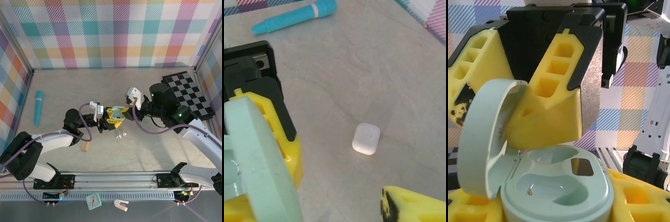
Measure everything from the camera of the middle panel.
Question: Guess how far the lid seen at x=262, y=168 is from the lens. I need it in mm.
Answer: I'd estimate 63 mm.

Question: quick q: the point at x=424, y=186 farther from cam than the point at x=231, y=23? (Y/N)
Answer: N

Question: The point at x=374, y=40 from the lid seen at x=262, y=168, distance? I need it in mm.
Answer: Straight line: 608 mm.

Question: depth from camera for the point at x=374, y=40
I need it in mm.
Answer: Somewhere near 625 mm.

Question: Give the depth of the point at x=394, y=211 relative to the camera. I need it in mm.
Answer: Its depth is about 81 mm.

Question: ok so the point at x=438, y=113 and the point at x=363, y=154, which one is further away from the camera in this shot
Answer: That would be the point at x=438, y=113.

Question: Please estimate how far the point at x=371, y=141 lies from the point at x=424, y=186. I need it in mm.
Answer: Looks like 116 mm.

